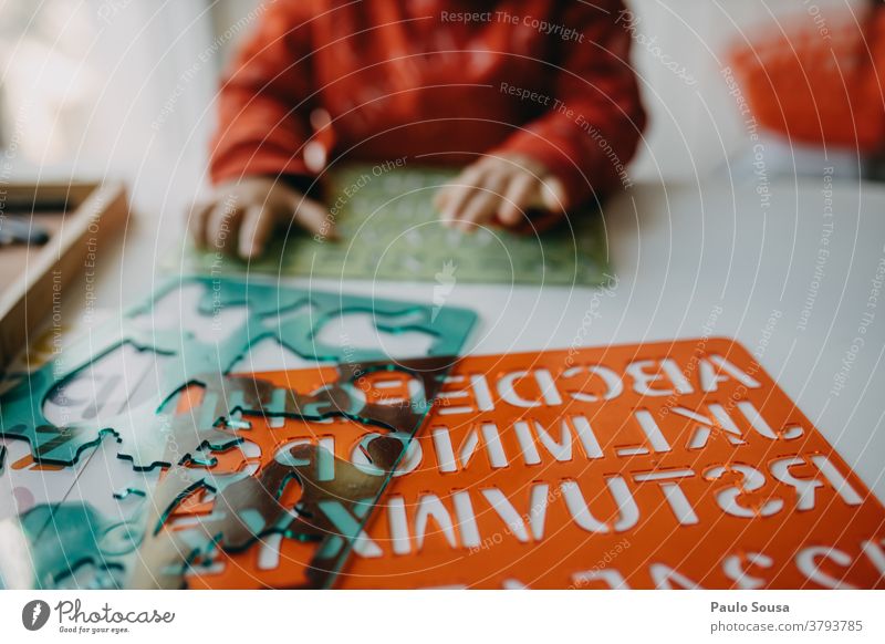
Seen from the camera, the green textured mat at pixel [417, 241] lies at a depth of 60.6 centimeters.
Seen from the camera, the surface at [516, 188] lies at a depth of 61.4 centimeters.
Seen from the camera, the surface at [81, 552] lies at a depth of 43.1 centimeters.
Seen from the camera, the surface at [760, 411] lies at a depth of 49.2 centimeters.
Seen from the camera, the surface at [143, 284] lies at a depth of 57.9 centimeters.
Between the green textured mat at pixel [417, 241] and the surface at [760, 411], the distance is 21.8 centimeters.
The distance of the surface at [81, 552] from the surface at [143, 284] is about 18.8 centimeters.
